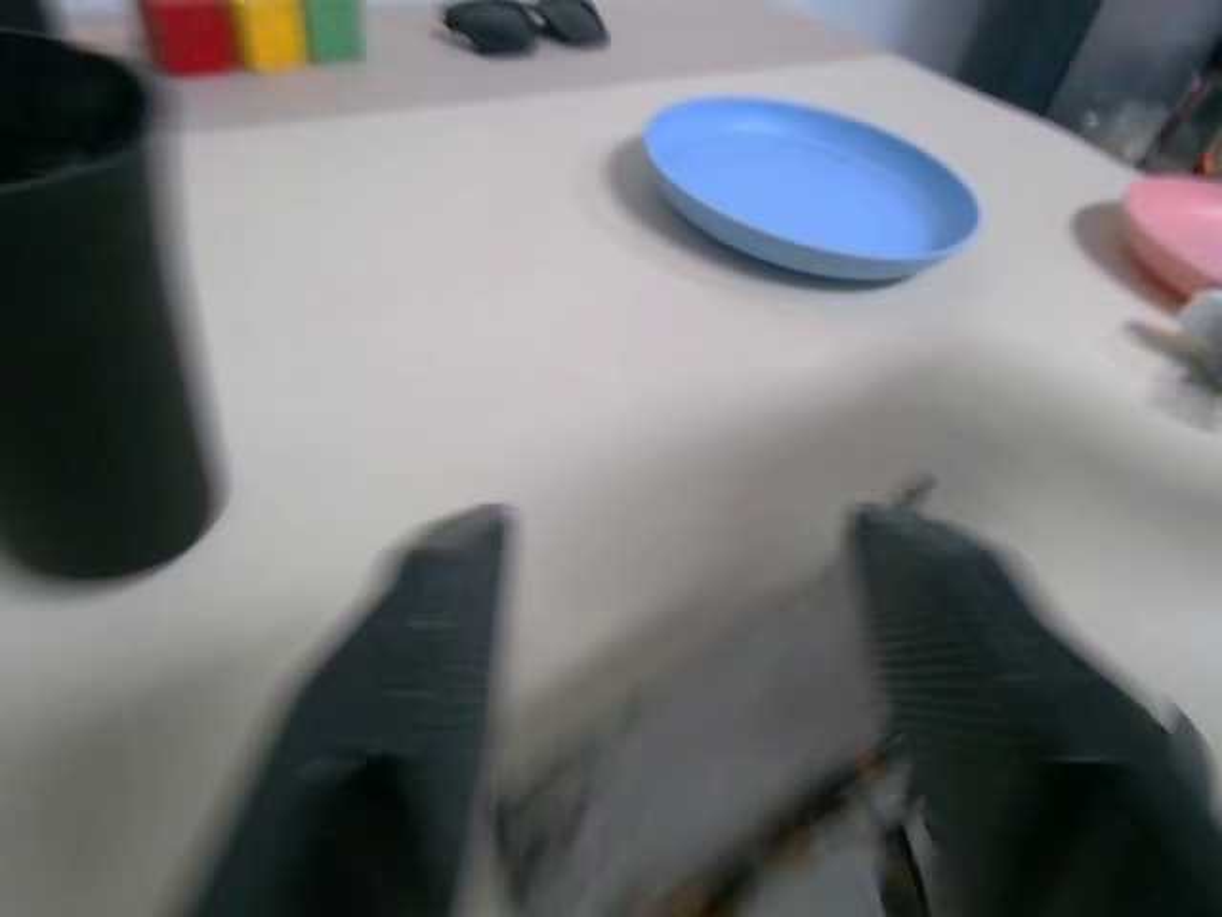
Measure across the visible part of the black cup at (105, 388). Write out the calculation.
Physical size: about 12.8 cm
Edge pixels: (105, 58), (105, 575)
Size in the image = 575 - 58 = 517 px
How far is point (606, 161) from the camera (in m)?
0.43
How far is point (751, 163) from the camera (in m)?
0.44
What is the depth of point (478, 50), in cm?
54.1
